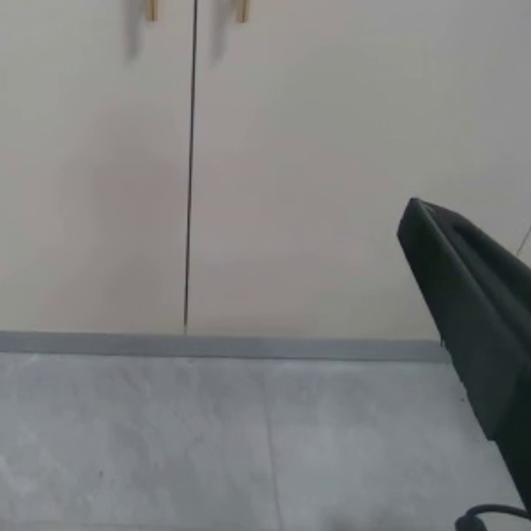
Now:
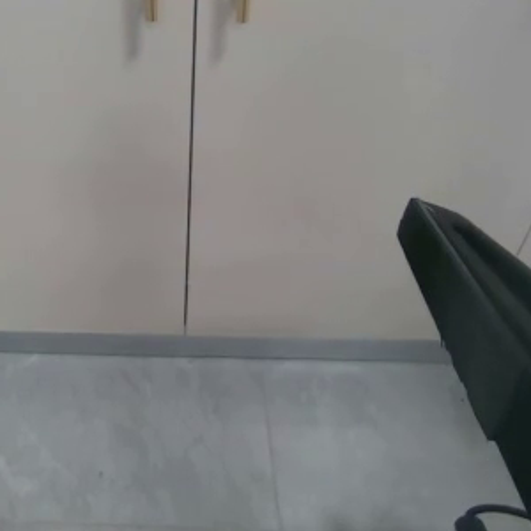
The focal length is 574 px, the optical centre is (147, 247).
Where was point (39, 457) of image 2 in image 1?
[39, 457]
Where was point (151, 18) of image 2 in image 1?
[151, 18]
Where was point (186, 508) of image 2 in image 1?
[186, 508]
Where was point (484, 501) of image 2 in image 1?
[484, 501]
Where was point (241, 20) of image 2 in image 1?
[241, 20]
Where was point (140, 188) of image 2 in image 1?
[140, 188]
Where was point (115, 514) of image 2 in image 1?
[115, 513]
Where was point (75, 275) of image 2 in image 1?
[75, 275]
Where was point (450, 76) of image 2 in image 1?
[450, 76]
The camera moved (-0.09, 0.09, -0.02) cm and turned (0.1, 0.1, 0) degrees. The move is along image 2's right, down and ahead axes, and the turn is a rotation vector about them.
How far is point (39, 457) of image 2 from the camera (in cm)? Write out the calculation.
Same point in image 1: (39, 457)
Lens distortion: small
Without the rotation = (39, 457) rotated by (-0.1, -0.1, 0) degrees = (38, 458)
Disparity in x = 38 − 39 = -1 px, too small to triangulate
Depth ≈ 82.5 cm
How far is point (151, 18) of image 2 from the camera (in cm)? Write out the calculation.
Same point in image 1: (151, 18)
Lens distortion: small
Without the rotation = (151, 18) rotated by (-0.1, -0.1, 0) degrees = (150, 19)
Disparity in x = 150 − 151 = -1 px, too small to triangulate
Depth ≈ 52.1 cm
